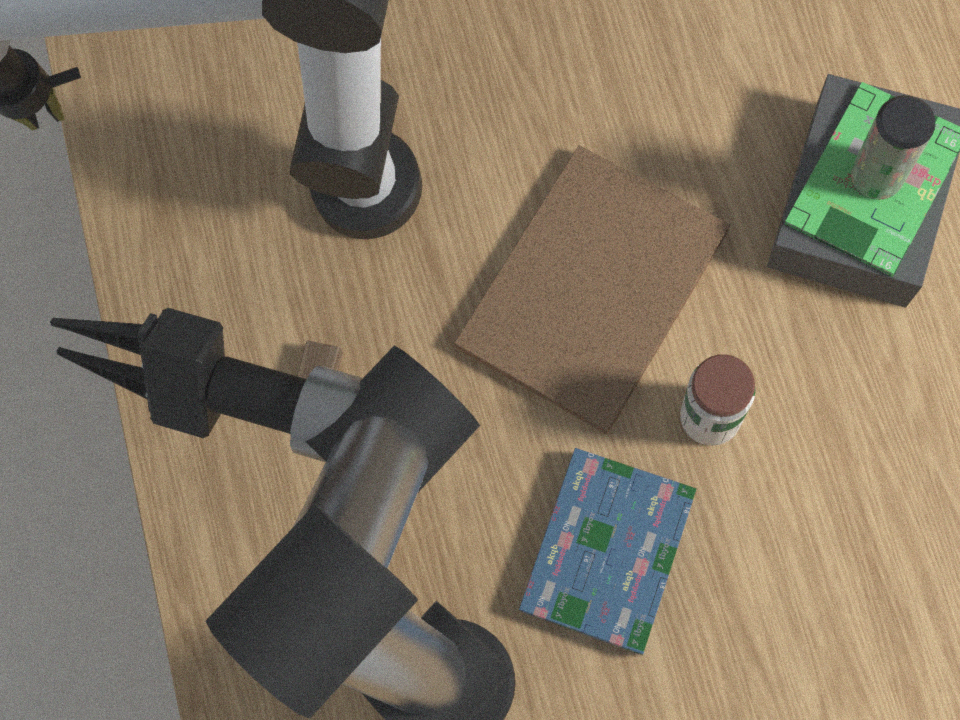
**I'm wondering whether the box at [608, 551] is less wide than 0.08 metres.**
no

**The can — how wide is it in reality? (Unit: m)**
0.05

**Estimate the distance between the camera and the jar. (Unit: m)**
1.22

**distance from camera to the box at [608, 551]? (Unit: m)**
1.31

